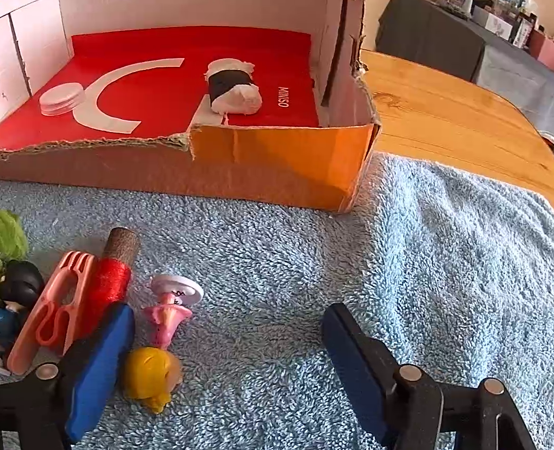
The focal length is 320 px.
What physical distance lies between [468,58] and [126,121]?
83.2 centimetres

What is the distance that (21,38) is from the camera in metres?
0.184

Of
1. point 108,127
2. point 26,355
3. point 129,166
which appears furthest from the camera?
point 108,127

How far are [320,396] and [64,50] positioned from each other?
0.385m

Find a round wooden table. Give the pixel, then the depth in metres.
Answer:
(460,124), 0.272 metres

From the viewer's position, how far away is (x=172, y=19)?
259 millimetres

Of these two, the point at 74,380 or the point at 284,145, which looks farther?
the point at 284,145

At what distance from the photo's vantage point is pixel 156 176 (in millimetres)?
140

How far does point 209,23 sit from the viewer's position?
26.4cm

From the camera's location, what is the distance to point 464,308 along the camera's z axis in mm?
134

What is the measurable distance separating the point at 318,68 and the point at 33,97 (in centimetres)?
26.5

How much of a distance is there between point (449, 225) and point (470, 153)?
116 millimetres

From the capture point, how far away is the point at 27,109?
7.97 inches

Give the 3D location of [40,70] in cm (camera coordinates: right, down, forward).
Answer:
(-22.6, -15.9, 22.5)

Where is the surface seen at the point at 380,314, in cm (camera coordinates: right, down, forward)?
(4.5, 3.8, 13.0)

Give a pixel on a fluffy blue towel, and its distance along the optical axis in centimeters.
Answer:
[435, 267], 15.2 centimeters

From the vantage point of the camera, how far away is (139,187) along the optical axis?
0.152 m

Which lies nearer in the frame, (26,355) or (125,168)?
(26,355)

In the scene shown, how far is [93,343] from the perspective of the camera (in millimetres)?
77
